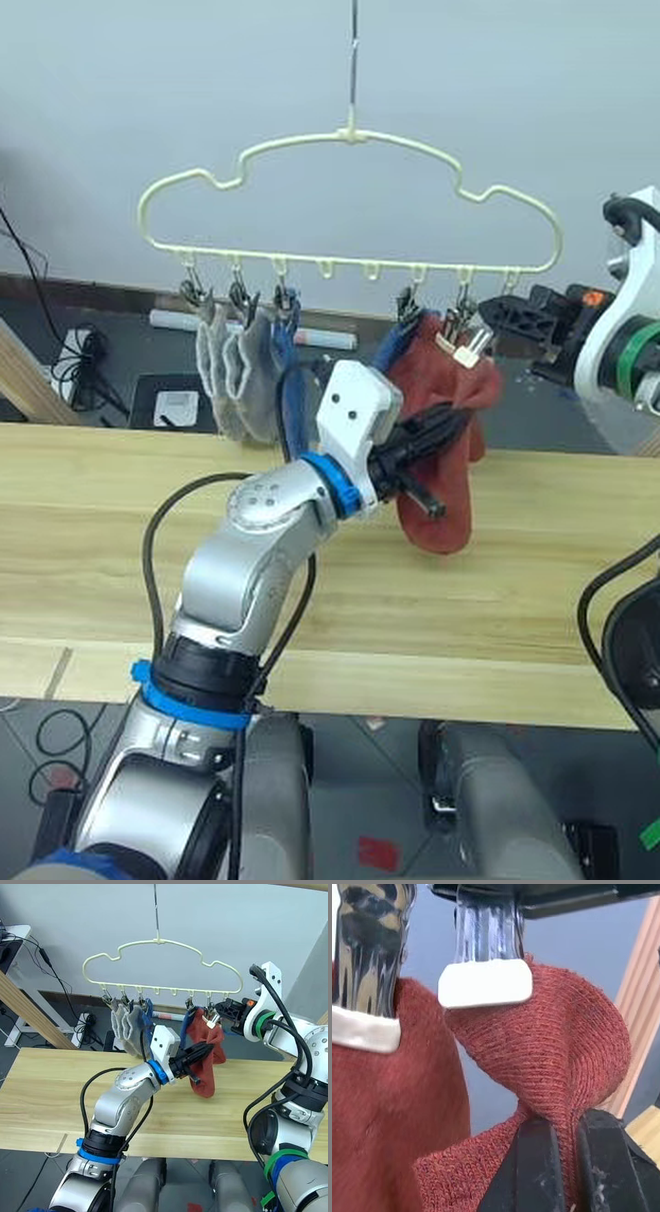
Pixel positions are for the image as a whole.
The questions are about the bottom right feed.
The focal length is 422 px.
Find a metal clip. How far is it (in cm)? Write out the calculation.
Location: (364, 950)
Endpoints: (336, 945), (403, 953)
Span in pixels = sqrt((403 - 336)^2 + (953 - 945)^2) = 67 px
True span: about 1.6 cm
Depth = focal length * true span / span in pixels = 422 * 1.6 / 67 = 10.1 cm
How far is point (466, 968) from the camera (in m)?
0.097
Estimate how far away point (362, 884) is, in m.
0.096
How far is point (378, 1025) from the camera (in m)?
0.116
